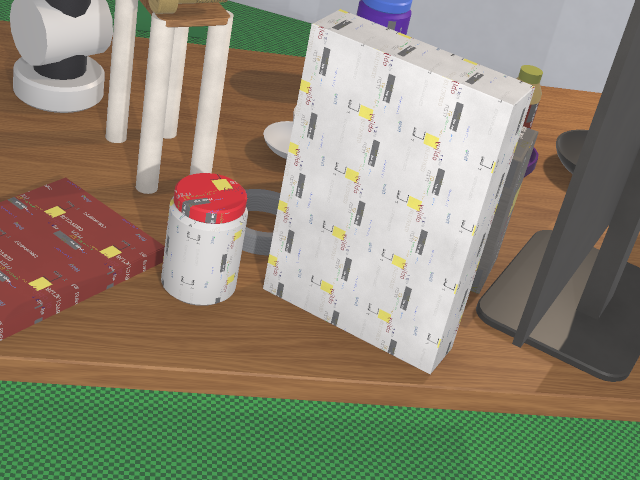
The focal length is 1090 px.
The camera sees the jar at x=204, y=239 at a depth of 40.3 inches.
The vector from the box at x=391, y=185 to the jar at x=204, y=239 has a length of 7.3 inches.
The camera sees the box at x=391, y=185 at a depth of 38.6 inches.
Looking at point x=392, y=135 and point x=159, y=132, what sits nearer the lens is point x=392, y=135.
